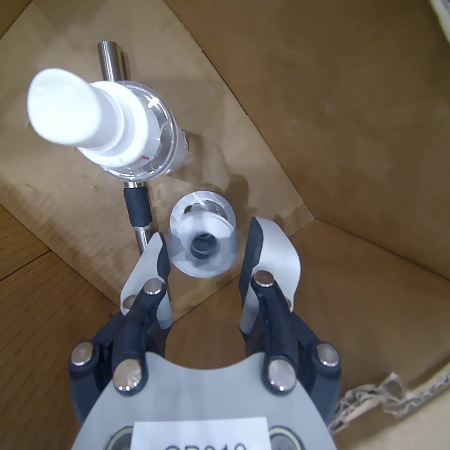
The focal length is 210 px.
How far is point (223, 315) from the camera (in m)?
0.19
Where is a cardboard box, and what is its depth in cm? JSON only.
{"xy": [331, 128], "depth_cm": 9.1}
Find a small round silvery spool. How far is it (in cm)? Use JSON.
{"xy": [203, 249], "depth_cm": 14.4}
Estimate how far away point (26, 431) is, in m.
0.10
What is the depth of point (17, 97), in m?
0.15
